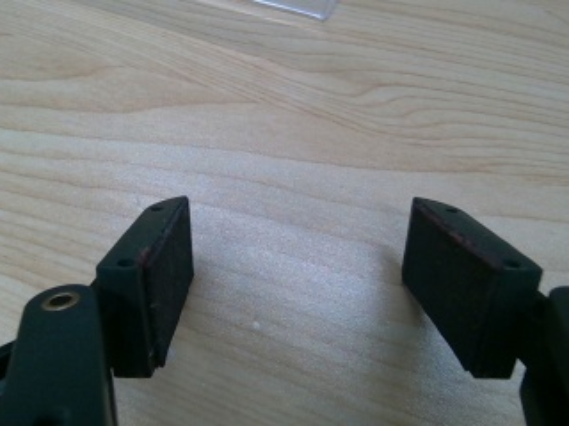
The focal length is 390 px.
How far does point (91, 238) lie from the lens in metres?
0.114

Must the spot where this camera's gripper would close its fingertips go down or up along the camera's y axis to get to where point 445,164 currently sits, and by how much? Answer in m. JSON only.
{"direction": "up", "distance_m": 0.023}

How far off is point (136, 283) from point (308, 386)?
0.057 m

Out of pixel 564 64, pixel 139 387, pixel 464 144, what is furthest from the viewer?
pixel 564 64

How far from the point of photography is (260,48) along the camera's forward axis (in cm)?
15.6

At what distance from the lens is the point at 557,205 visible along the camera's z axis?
0.129 meters

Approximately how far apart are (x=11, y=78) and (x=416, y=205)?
0.505ft

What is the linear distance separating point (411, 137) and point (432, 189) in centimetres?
2.2

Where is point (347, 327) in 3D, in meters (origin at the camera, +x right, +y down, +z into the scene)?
(0.017, 0.031, 0.106)

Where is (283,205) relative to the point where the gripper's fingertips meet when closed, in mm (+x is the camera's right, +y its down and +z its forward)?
(-4, -9, 11)

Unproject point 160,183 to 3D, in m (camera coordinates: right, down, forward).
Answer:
(-0.040, -0.010, 0.125)

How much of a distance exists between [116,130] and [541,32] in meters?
0.179

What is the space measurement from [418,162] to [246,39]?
0.282 feet

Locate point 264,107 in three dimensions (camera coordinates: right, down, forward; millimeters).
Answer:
(-8, -39, 142)

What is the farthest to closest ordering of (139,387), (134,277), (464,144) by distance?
(464,144), (139,387), (134,277)

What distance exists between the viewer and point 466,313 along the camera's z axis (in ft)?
0.244

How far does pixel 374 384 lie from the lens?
10.0 centimetres

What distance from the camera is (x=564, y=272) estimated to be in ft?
0.386

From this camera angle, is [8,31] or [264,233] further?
[8,31]

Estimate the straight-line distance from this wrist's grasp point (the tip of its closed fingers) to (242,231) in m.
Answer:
0.018

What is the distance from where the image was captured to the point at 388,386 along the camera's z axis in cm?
10.0

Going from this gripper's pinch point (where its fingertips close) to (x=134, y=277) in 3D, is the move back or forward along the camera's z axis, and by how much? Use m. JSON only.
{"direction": "back", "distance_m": 0.050}

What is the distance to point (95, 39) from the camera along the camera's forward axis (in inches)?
6.12

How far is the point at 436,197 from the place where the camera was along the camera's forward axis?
0.127m

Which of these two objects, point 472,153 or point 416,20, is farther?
point 416,20

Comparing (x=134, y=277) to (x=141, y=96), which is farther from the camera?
(x=141, y=96)
